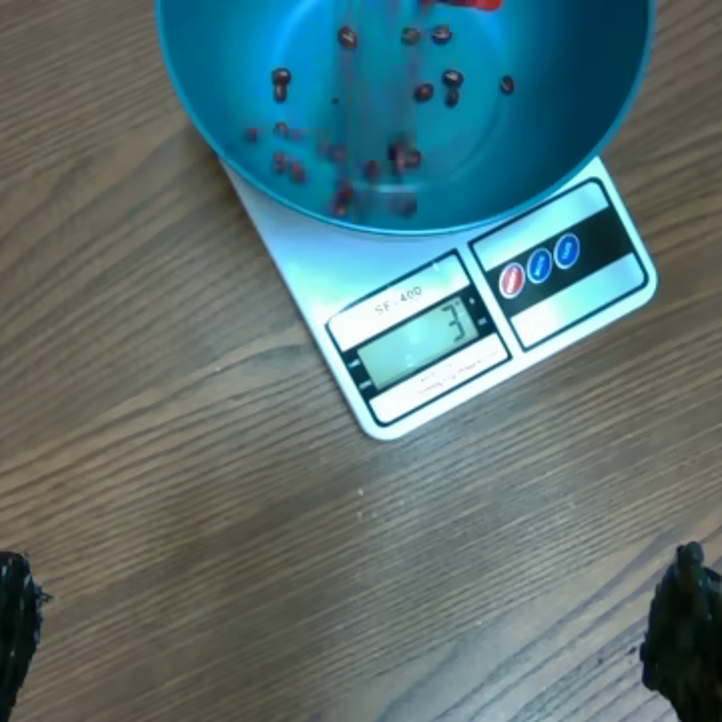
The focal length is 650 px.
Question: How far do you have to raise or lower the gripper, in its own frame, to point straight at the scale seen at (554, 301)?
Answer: Down by 3.2 cm.

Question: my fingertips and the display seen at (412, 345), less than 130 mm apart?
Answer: No.

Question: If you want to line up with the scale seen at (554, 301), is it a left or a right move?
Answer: Right.

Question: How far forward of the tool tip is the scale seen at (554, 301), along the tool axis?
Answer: Approximately 20.6 cm.

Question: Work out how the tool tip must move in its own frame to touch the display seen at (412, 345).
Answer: Right by 2.5 cm, down by 4.9 cm, forward by 19.3 cm.

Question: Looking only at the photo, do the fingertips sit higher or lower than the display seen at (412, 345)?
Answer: Lower.

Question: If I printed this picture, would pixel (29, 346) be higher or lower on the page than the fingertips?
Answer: Higher.

